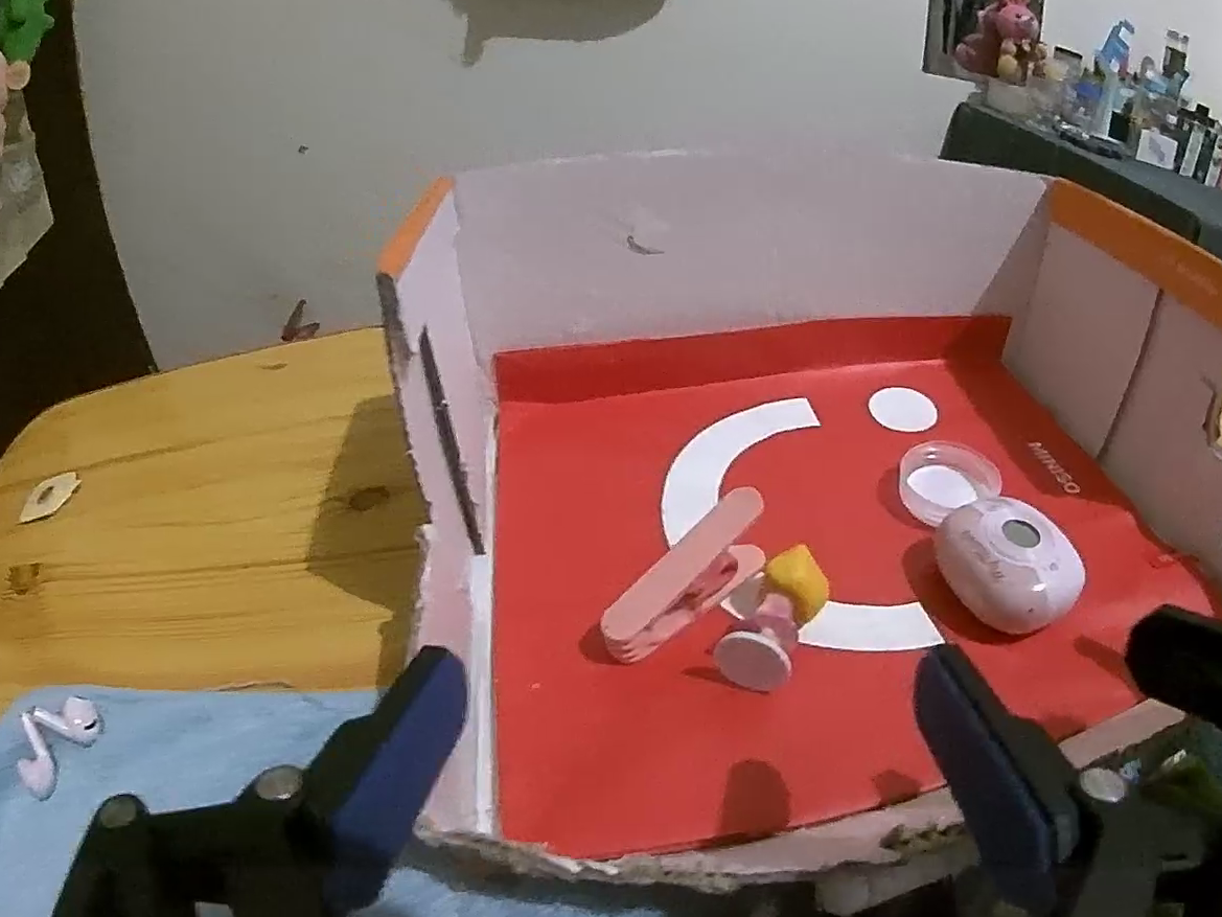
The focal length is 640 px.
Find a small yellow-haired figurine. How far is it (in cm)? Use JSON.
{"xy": [754, 652], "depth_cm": 16.4}
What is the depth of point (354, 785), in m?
0.066
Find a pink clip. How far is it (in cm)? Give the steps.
Position in the image: (708, 564)
Endpoints: (614, 657), (755, 520)
Size in pixels = sqrt((755 - 614)^2 + (657 - 520)^2) = 197 px
Actual size: about 5.8 cm
Depth = focal length * actual size / size in pixels = 640 * 5.8 / 197 = 18.8 cm
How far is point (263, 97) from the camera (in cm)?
85.1
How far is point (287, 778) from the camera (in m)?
0.064
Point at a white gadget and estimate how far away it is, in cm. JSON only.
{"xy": [1010, 564], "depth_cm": 17.9}
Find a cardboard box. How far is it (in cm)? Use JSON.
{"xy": [1126, 322], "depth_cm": 22.7}
